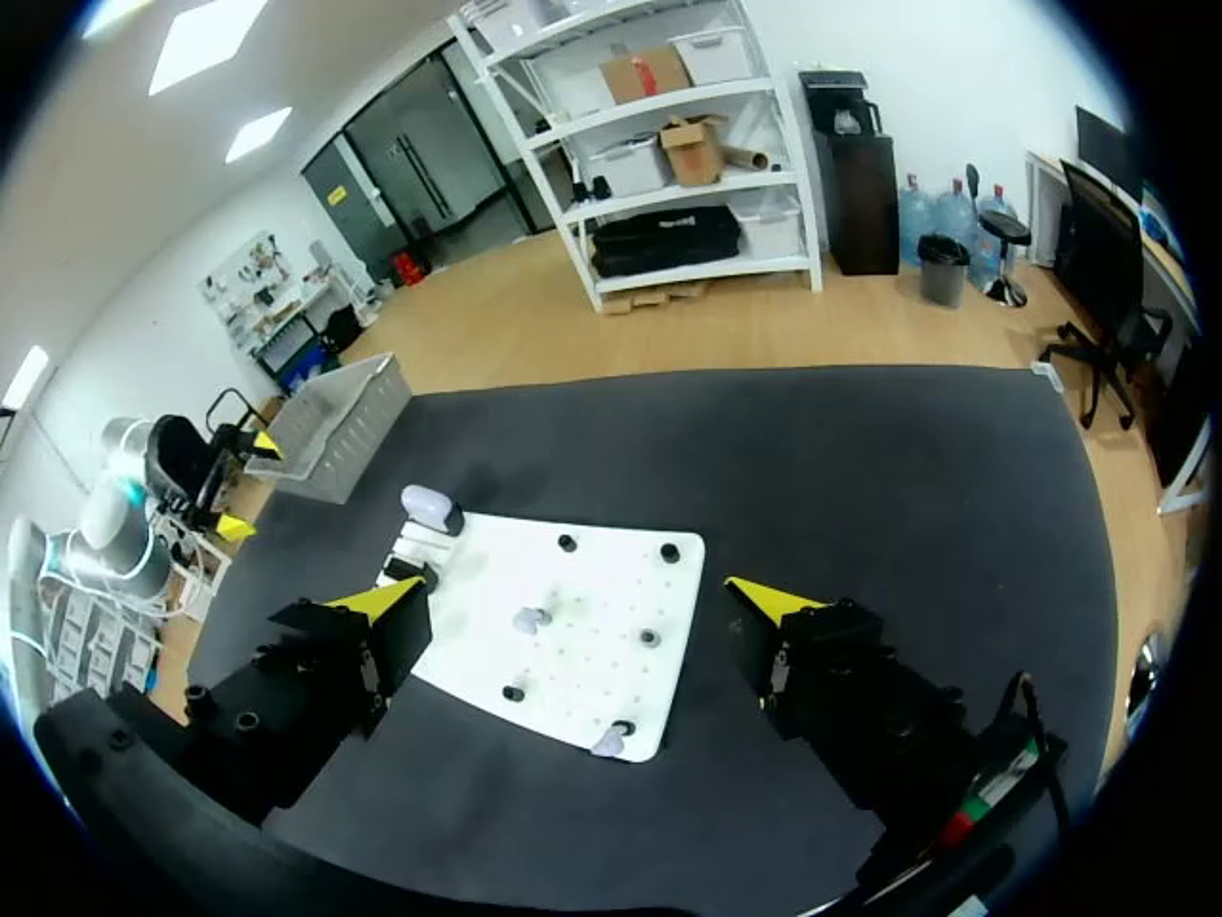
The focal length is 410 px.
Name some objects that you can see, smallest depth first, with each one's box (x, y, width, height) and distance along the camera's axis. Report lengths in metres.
- white pegboard: [391, 512, 314, 250]; 0.257 m
- gray plastic crate: [246, 353, 165, 151]; 0.682 m
- cardboard box: [661, 117, 65, 70]; 1.214 m
- white metal shelf: [563, 166, 233, 59]; 1.309 m
- white plastic bin: [588, 134, 82, 63]; 1.378 m
- white plastic bin: [727, 191, 77, 69]; 1.449 m
- white metal shelf: [596, 254, 215, 40]; 1.647 m
- black duffel bag: [592, 204, 149, 73]; 1.744 m

